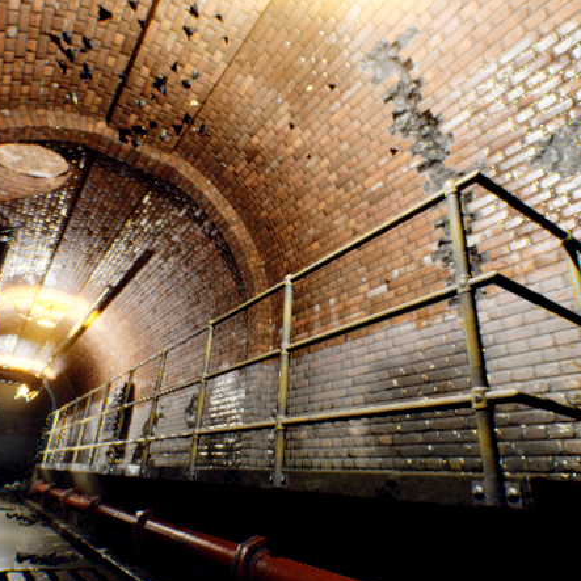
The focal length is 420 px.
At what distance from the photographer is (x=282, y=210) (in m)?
5.33

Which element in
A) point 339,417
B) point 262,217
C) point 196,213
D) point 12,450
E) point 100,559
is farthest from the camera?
point 12,450

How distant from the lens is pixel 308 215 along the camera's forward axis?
5043 millimetres

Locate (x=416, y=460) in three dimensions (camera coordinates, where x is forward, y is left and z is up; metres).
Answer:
(3.37, -0.98, -1.34)

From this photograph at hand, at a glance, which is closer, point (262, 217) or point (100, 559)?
point (100, 559)

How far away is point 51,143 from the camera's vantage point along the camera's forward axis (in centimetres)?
530

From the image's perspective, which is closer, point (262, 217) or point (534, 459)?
point (534, 459)

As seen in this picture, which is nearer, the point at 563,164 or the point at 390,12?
the point at 563,164

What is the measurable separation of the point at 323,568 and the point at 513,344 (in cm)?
192

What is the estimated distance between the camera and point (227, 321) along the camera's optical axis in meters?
6.75

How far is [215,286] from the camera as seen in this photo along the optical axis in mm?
6949

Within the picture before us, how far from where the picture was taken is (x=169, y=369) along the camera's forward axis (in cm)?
854

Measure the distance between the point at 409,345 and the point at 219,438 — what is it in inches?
141

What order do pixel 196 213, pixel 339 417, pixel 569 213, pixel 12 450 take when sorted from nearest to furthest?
1. pixel 339 417
2. pixel 569 213
3. pixel 196 213
4. pixel 12 450

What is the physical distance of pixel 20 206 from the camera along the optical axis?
6480 millimetres

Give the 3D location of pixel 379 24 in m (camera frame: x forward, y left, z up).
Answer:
(3.60, -0.76, 2.30)

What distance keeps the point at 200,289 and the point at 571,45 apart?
5910mm

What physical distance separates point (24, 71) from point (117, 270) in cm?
511

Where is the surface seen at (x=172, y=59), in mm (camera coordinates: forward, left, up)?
(4199, 1213, 2363)

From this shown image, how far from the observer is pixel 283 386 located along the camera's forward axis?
104 inches

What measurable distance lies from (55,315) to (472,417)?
1160 centimetres

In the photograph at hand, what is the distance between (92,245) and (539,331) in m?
7.44

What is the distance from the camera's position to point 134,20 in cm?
393
